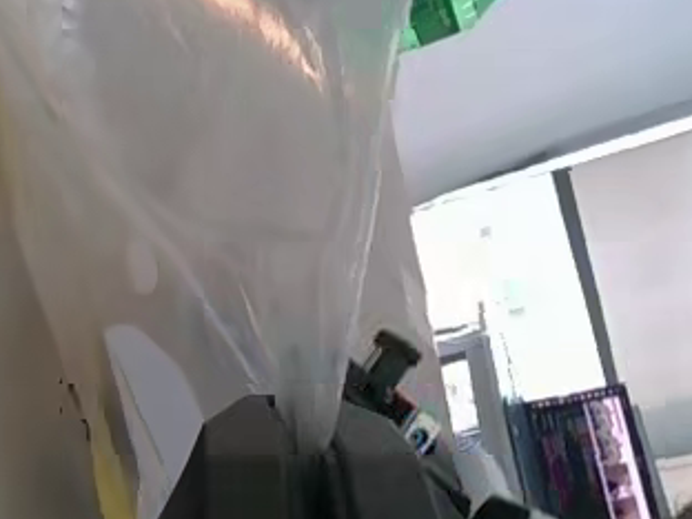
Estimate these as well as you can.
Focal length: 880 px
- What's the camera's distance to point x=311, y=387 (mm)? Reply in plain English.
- It's 90 mm away.
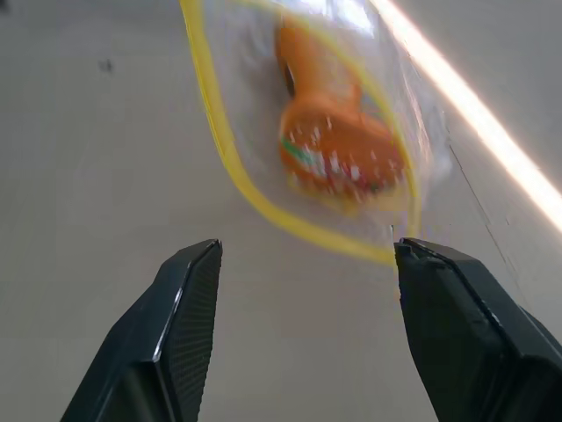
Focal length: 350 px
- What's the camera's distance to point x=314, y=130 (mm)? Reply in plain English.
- It's 193 mm away.
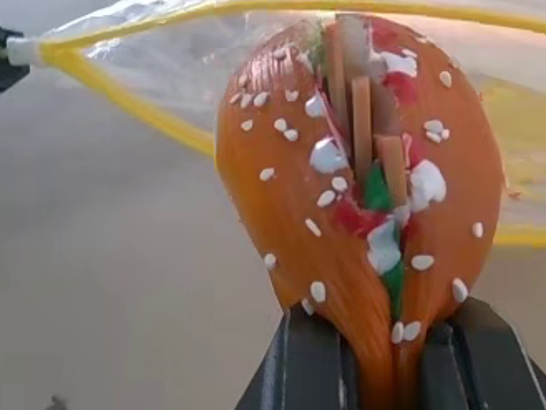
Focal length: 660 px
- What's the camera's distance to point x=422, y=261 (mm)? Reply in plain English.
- It's 76 mm away.
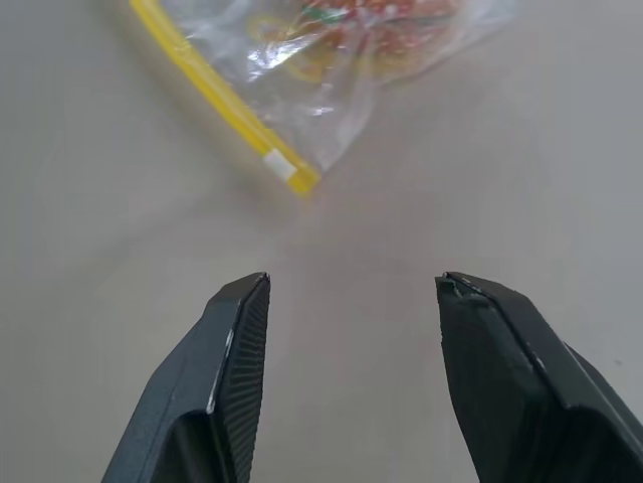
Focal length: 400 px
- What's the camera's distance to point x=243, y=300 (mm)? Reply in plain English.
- It's 77 mm away.
